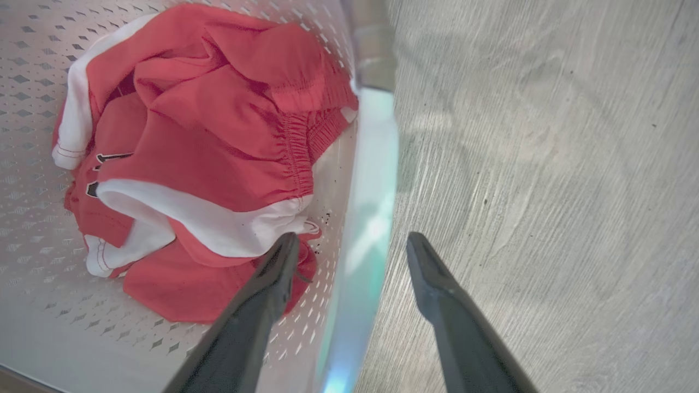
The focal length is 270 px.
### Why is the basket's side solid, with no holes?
The basket's side isn't solid; it has many small holes in it.

### What depth does the camera see the floor at (480, 218) at?
That's 22 centimeters.

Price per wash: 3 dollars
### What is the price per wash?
The price per wash is 3 dollars.

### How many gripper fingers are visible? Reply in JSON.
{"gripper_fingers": 2}

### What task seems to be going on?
Handling laundry in a basket

